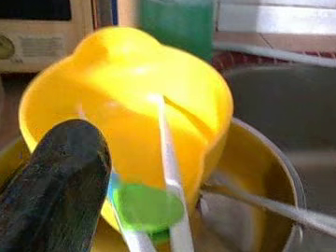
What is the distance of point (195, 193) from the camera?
0.540ft

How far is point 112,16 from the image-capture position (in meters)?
0.293

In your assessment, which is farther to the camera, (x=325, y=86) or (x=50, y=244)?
(x=325, y=86)

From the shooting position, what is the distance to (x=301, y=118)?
476 mm

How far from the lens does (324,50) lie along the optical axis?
1.527 feet

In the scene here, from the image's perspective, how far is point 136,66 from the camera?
25.0cm

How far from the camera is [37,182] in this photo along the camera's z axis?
7.5 cm

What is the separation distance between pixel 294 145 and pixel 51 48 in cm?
33.3

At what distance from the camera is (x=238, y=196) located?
0.203 metres

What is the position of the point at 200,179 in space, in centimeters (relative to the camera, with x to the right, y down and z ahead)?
(1.4, 2.4, 16.9)

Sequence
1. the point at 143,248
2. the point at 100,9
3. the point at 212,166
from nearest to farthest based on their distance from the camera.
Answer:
the point at 143,248, the point at 212,166, the point at 100,9

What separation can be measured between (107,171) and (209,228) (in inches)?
4.77

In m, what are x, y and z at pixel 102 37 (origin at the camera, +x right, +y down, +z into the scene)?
(-0.041, -0.056, 0.247)

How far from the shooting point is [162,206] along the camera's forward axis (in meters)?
0.145

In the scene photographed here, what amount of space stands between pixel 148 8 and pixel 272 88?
212 millimetres

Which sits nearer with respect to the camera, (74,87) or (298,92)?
(74,87)

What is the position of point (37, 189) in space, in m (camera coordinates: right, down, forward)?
(-0.024, 0.012, 0.073)

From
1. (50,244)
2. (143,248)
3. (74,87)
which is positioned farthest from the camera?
(74,87)

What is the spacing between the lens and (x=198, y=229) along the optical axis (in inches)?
8.07

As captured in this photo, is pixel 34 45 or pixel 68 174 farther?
pixel 34 45

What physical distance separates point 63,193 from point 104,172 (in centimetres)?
2.3

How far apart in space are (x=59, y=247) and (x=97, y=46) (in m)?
0.190

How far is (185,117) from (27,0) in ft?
0.473
